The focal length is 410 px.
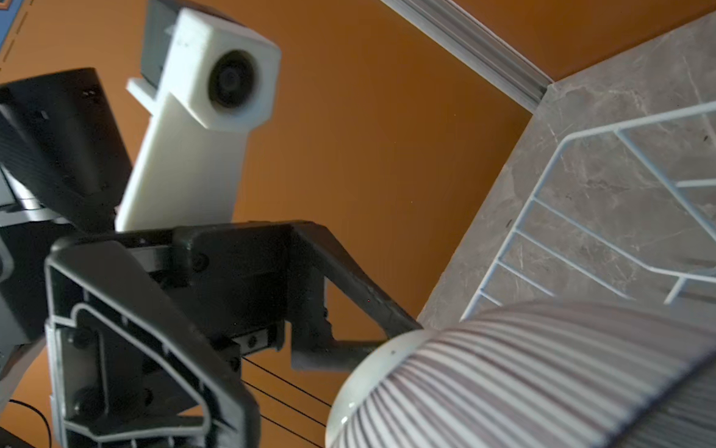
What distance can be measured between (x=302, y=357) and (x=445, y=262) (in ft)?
1.928

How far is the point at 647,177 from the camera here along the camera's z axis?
1.323ft

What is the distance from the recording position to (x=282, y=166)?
685 mm

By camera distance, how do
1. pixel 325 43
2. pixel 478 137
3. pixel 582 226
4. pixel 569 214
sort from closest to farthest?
pixel 582 226 → pixel 569 214 → pixel 325 43 → pixel 478 137

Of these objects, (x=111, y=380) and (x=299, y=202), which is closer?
(x=111, y=380)

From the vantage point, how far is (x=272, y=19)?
669mm

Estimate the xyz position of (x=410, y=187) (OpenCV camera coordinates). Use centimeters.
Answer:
(8.7, -5.7, 72.8)

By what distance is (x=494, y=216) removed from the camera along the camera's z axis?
62.0 centimetres

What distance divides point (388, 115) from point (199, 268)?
59.5cm

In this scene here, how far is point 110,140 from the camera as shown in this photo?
8.09 inches

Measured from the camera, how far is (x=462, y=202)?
747 millimetres

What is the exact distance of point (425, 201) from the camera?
2.408 feet

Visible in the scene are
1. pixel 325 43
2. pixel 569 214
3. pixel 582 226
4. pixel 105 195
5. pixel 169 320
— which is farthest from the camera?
pixel 325 43

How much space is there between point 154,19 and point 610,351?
0.539ft

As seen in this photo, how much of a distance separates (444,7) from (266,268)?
637 mm

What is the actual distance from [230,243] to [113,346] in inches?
2.34

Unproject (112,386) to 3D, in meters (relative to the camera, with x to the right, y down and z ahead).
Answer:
(-0.080, 0.049, 0.124)

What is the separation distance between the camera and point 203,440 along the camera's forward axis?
99 millimetres

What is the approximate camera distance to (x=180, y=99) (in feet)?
0.477

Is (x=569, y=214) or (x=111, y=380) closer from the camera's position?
(x=111, y=380)

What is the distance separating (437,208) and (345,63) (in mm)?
275

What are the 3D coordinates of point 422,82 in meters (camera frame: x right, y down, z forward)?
(0.103, -0.219, 0.722)

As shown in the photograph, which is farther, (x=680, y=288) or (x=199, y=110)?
(x=680, y=288)
